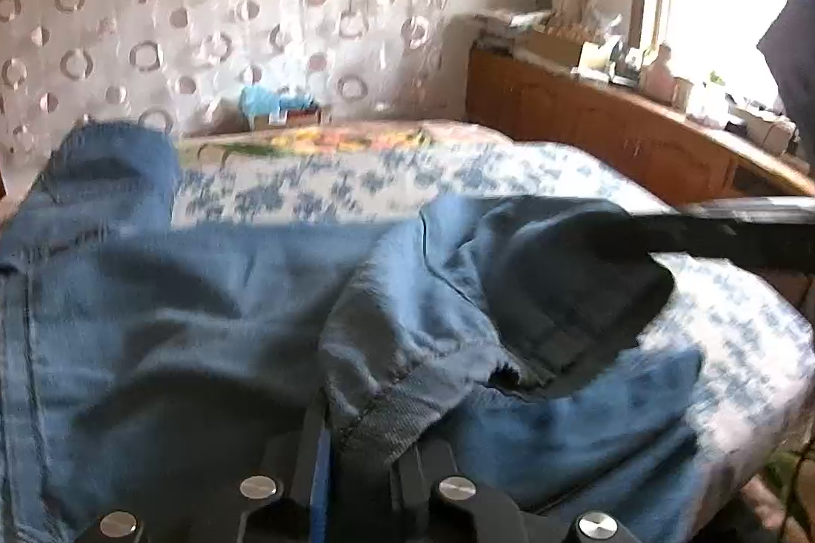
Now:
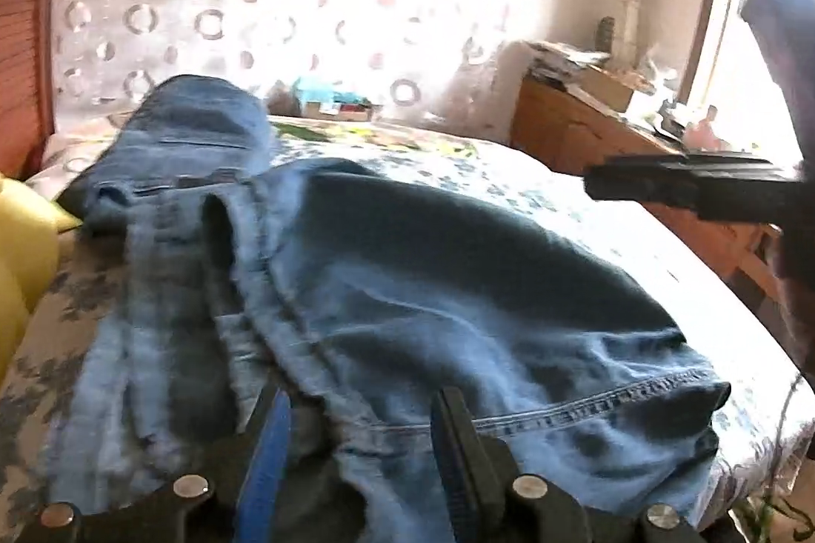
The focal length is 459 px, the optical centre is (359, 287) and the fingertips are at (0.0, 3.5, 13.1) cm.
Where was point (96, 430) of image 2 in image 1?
out of view
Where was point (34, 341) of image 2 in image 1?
out of view
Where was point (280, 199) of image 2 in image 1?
[122, 259]
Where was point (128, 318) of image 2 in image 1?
[1, 408]
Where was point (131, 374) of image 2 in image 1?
[6, 466]
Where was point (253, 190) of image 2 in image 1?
[99, 253]
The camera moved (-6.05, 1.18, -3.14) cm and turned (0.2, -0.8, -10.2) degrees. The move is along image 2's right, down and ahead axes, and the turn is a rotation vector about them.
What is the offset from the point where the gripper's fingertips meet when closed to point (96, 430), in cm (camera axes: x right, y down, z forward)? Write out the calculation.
In image 1: out of view, so can't triangulate
Estimated depth: about 14.0 cm
Right of the camera: about -9.5 cm
Down from the camera: about 5.2 cm
From the fingertips = (right, down, depth) - fingertips = (-9.5, 5.2, 14.0) - (0.0, 3.5, 13.1) = (-9.5, 1.7, 0.9) cm
If I closed now, would that point be between the fingertips? no
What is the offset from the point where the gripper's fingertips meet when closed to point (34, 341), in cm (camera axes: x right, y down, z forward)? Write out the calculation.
In image 1: out of view, so can't triangulate
Estimated depth: about 21.4 cm
Right of the camera: about -18.7 cm
Down from the camera: about 3.1 cm
From the fingertips = (right, down, depth) - fingertips = (-18.7, 3.1, 21.4) - (0.0, 3.5, 13.1) = (-18.7, -0.4, 8.3) cm
If I closed now, would that point be between the fingertips? no
